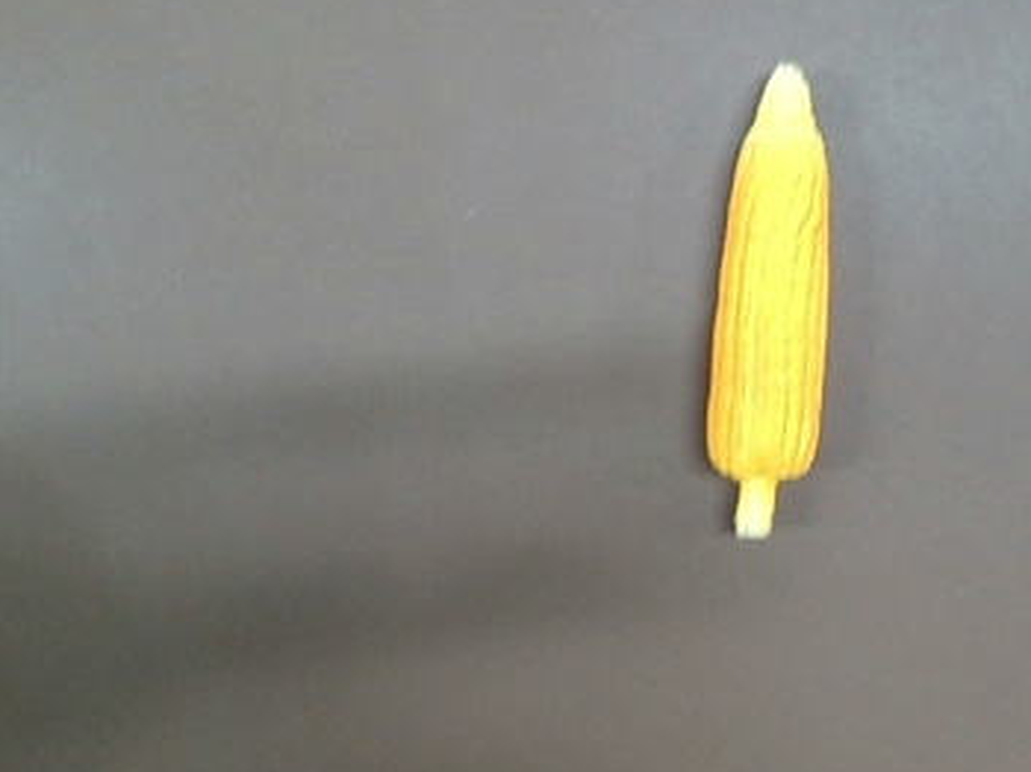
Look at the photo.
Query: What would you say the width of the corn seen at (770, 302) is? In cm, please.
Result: That'd be about 4.9 centimeters.
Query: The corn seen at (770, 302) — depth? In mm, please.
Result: About 495 millimeters from the camera.
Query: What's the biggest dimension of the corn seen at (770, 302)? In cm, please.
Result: Best guess, 21.2 centimeters.
